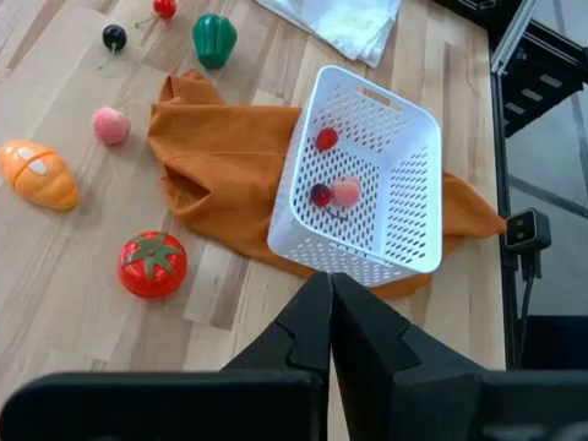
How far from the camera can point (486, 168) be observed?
0.569m

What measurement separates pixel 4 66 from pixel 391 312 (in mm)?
448

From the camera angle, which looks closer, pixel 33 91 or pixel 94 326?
pixel 94 326

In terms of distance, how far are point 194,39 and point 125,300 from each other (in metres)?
0.293

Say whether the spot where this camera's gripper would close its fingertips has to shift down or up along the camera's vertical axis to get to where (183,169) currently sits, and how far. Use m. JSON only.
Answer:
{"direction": "up", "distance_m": 0.066}

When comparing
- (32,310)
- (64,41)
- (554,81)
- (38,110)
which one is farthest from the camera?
(554,81)

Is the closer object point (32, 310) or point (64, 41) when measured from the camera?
point (32, 310)

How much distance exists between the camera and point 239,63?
48.1 cm

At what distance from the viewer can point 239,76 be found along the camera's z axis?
473 mm

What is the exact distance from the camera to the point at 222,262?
378mm

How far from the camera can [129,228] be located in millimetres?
360

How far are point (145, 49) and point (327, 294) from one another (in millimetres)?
441

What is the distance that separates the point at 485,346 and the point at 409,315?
10.5cm

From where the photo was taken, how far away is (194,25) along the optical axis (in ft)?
1.460

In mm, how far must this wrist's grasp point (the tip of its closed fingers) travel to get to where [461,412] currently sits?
71

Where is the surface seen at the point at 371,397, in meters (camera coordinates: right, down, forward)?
(0.013, 0.030, 0.067)

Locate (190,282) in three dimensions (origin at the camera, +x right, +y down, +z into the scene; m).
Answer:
(-0.094, 0.056, 0.361)

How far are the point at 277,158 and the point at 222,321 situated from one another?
7.04 inches

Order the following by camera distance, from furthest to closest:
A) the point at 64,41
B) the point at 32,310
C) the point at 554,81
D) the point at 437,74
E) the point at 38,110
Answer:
the point at 554,81, the point at 437,74, the point at 64,41, the point at 38,110, the point at 32,310

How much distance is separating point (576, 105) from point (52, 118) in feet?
9.864

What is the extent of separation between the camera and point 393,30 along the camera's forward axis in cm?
61.7

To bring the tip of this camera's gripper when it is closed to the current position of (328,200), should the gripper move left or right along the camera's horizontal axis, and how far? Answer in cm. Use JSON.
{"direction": "right", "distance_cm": 2.5}

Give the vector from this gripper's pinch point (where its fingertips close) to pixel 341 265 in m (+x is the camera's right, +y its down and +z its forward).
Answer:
(0.031, 0.021, 0.252)

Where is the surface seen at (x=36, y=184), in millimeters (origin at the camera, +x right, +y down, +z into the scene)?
(-208, -29, 322)

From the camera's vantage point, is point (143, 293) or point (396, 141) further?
point (396, 141)

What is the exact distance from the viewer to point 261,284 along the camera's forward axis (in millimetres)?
384

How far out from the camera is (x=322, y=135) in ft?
1.493
